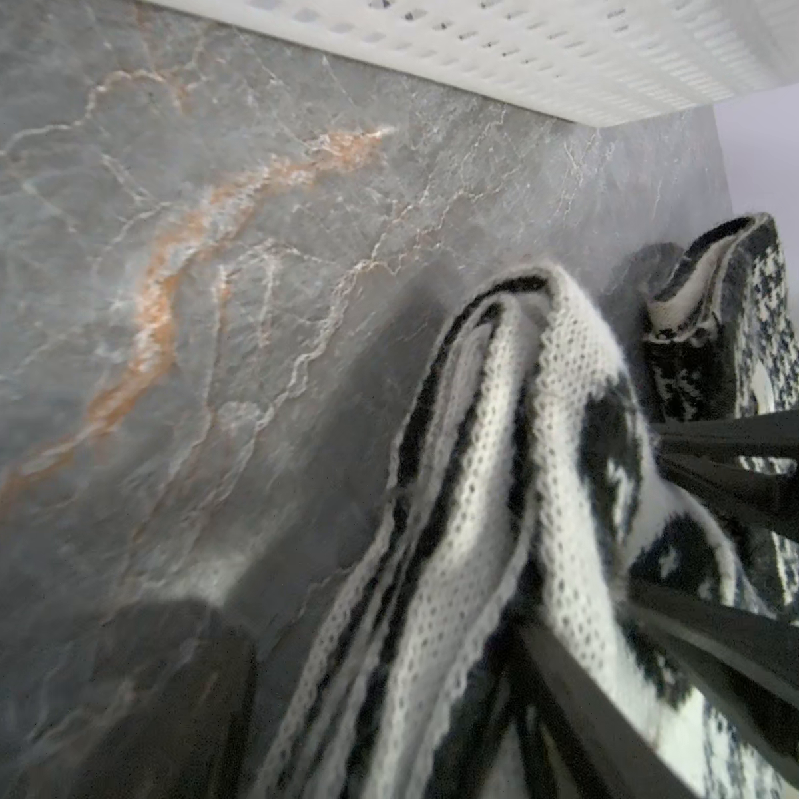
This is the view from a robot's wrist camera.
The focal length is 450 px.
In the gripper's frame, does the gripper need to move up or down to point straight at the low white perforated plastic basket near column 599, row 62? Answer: up
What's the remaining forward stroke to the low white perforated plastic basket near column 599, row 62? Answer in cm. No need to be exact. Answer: 13
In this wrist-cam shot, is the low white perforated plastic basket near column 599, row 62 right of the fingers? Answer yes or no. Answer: Yes
